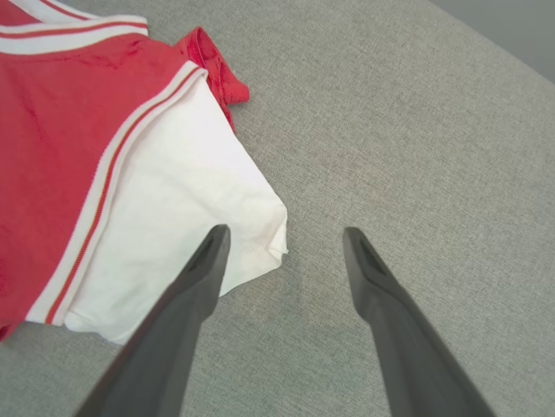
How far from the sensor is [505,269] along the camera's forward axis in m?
0.21

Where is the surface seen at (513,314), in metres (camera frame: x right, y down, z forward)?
(0.174, 0.078, 0.206)

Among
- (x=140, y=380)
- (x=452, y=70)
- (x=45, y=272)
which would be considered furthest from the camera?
(x=452, y=70)

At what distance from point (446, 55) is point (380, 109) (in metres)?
0.09

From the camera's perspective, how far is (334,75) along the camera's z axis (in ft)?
0.70

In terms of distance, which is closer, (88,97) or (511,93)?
(88,97)

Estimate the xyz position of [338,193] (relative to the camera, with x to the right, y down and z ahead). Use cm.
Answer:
(4.2, -1.1, 19.9)

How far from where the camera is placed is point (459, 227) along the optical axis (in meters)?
0.21

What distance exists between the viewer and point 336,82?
212mm

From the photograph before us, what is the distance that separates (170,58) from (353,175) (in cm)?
14.1

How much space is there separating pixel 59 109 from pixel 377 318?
0.20 metres

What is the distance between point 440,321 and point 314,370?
9.4 centimetres

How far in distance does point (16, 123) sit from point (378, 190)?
23.6cm

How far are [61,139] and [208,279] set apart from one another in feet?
0.48

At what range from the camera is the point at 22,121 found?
0.17 metres

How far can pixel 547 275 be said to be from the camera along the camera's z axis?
0.704 feet

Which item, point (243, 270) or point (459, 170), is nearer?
point (243, 270)

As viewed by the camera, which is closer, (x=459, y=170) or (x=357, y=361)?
(x=357, y=361)

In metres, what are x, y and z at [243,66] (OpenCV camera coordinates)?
(-0.024, -0.102, 0.203)

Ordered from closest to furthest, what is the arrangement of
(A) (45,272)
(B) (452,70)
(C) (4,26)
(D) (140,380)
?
(D) (140,380)
(A) (45,272)
(C) (4,26)
(B) (452,70)

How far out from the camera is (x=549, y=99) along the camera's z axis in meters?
0.25

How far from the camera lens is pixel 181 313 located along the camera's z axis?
0.226 ft

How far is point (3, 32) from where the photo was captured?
0.561ft
